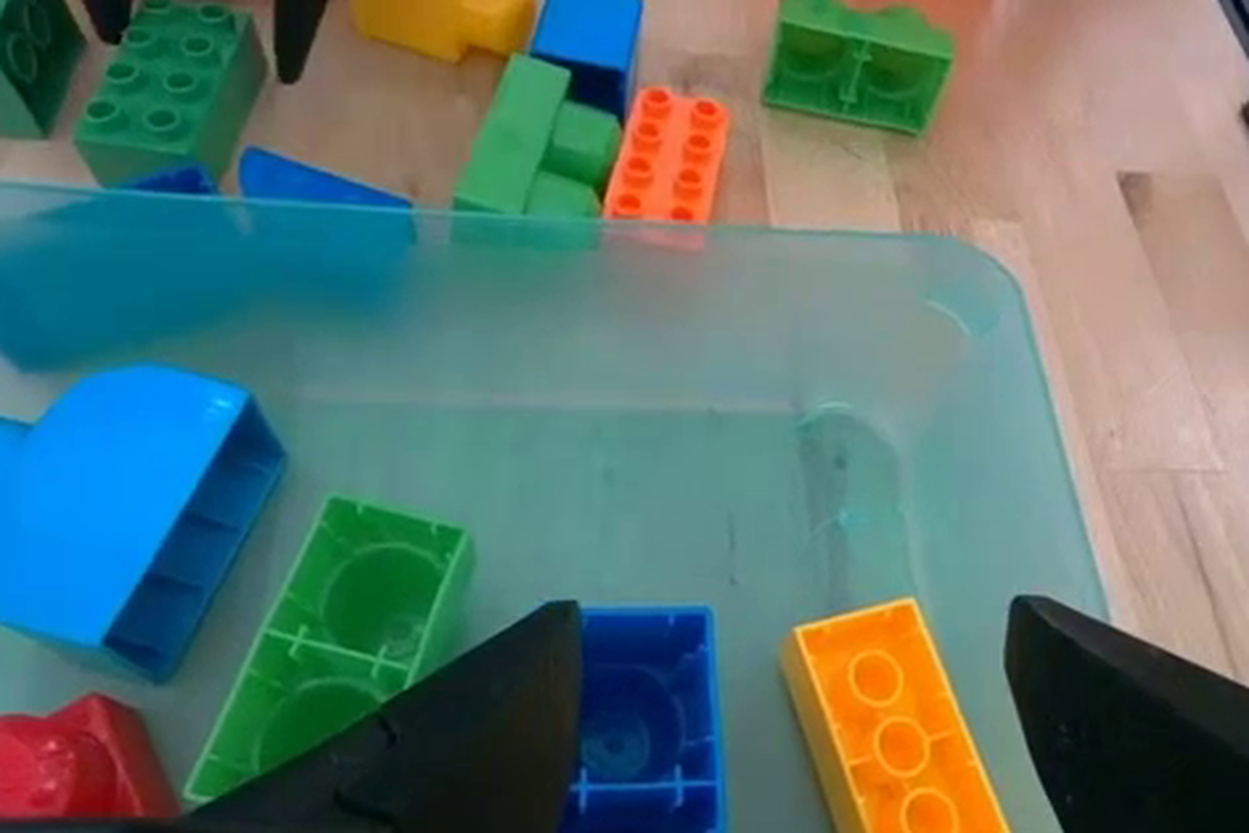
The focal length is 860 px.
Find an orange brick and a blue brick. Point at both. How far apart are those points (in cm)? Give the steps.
Orange brick: pixel (665, 175), depth: about 26.4 cm
Blue brick: pixel (607, 43), depth: about 27.2 cm
Offset in the image plane: about 4.9 cm
Depth offset = 27.2 - 26.4 = 0.8 cm
Distance = sqrt(offset in the image plane^2 + depth offset^2) = sqrt(4.9^2 + 0.8^2) = 5.0 cm
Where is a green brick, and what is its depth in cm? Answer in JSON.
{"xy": [165, 115], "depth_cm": 24.3}
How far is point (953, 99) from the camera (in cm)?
33.5
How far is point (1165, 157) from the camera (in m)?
0.34
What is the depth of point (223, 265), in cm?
19.5
